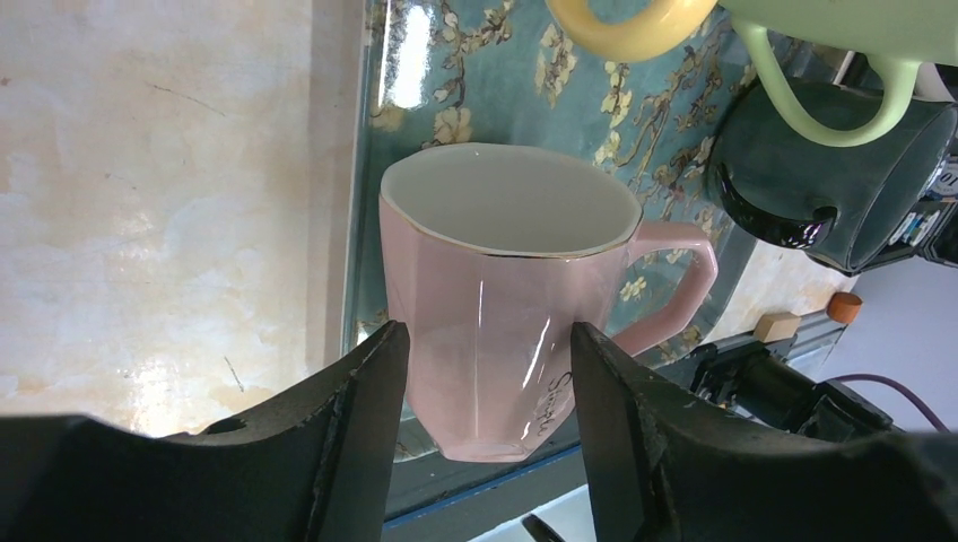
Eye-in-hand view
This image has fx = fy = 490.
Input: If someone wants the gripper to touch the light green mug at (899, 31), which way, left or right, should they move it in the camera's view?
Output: right
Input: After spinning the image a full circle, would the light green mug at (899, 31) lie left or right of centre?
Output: right
